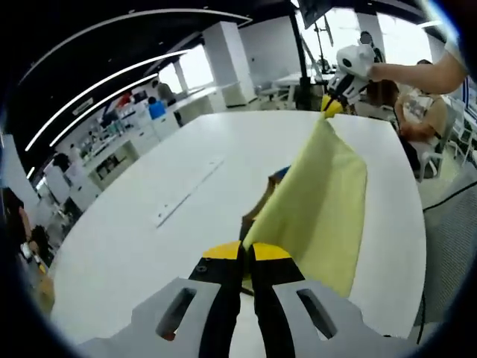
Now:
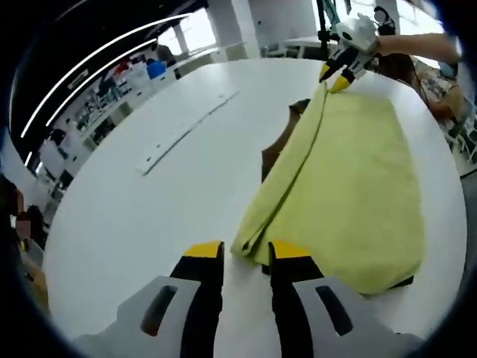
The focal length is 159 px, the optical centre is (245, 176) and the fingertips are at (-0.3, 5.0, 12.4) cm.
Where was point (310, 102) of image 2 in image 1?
[290, 168]
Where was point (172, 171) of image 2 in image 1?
[178, 229]
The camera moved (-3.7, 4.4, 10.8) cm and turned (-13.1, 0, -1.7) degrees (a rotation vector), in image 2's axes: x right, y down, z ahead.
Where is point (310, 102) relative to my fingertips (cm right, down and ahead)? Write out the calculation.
In image 1: (290, 168)
Lens distortion: too large to triangulate
Depth ~ 25.2 cm
Right of the camera ~ 12.0 cm
Down from the camera ~ -13.7 cm
Offset = (right, down, depth) - fingertips = (12.0, -13.7, 25.2) - (-0.3, 5.0, 12.4) = (12.3, -18.7, 12.8) cm
Between the fingers? no
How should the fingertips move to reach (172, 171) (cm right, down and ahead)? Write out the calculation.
In image 1: (178, 229)
Lens distortion: too large to triangulate
Depth ~ 22.8 cm
Right of the camera ~ -11.3 cm
Down from the camera ~ -0.7 cm
Offset = (right, down, depth) - fingertips = (-11.3, -0.7, 22.8) - (-0.3, 5.0, 12.4) = (-11.0, -5.7, 10.4) cm
Between the fingers? no
